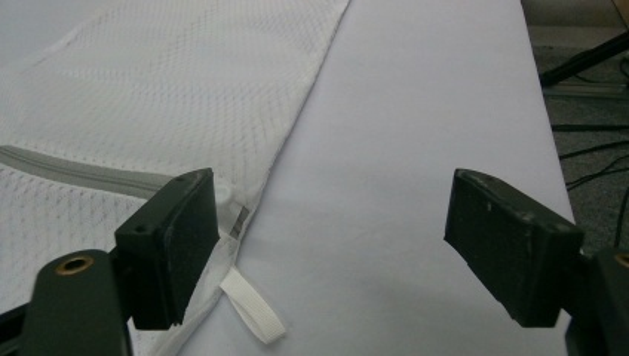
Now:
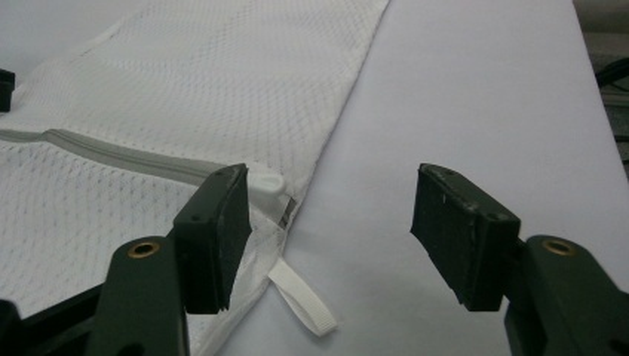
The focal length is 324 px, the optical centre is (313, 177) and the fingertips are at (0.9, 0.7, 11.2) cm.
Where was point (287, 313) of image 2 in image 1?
[238, 323]
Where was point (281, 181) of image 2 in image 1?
[228, 192]
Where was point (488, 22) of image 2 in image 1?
[443, 23]
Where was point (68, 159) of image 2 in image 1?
[14, 177]
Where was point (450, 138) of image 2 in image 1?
[405, 140]
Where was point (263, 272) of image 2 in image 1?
[215, 282]
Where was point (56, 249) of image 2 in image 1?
[3, 270]
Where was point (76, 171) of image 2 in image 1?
[22, 189]
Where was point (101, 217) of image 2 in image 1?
[50, 235]
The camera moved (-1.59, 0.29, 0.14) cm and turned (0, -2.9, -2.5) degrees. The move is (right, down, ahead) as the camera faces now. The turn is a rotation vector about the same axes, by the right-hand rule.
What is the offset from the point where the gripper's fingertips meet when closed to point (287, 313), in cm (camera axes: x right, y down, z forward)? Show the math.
Match in image 1: (238, 323)
Lens distortion: small
Corrected for the turn = (238, 323) rotated by (0, 2.9, 2.5) degrees = (249, 318)
Disparity in x = 249 - 287 = -38 px
Pixels from centre = 249 - 313 = -64 px
Depth = (focal length × move right - pixels from centre × move ahead) / disparity = (324 × (-1.59) - (-64) × 0.14) / (-38) = (-515.16 - (-8.96)) / (-38) = -506.2 / (-38) = 13.3 cm
Right of the camera = (x - centre x) × depth / focal length = (287 - 313) × 13.3 / 324 = -1.1 cm
Down from the camera = (y - centre y) × depth / focal length = (313 - 177) × 13.3 / 324 = 5.6 cm
Offset = (right, down, depth) - fingertips = (-1.1, 5.6, 13.3) - (0.9, 0.7, 11.2) = (-2.0, 4.9, 2.1) cm
If I closed now, would that point be between the fingertips? no
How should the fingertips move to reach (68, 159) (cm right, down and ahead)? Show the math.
Match in image 1: (14, 177)
Lens distortion: small
Corrected for the turn = (14, 177) rotated by (0, 2.9, 2.5) degrees = (43, 165)
Disparity in x = 43 - 68 = -25 px
Pixels from centre = 43 - 313 = -270 px
Depth = (focal length × move right - pixels from centre × move ahead) / disparity = (324 × (-1.59) - (-270) × 0.14) / (-25) = (-515.16 - (-37.8)) / (-25) = -477.36 / (-25) = 19.1 cm
Right of the camera ≈ -14.6 cm
Down from the camera ≈ -1.1 cm
Offset = (right, down, depth) - fingertips = (-14.6, -1.1, 19.1) - (0.9, 0.7, 11.2) = (-15.5, -1.8, 7.9) cm
If I closed now, would that point be between the fingertips? no
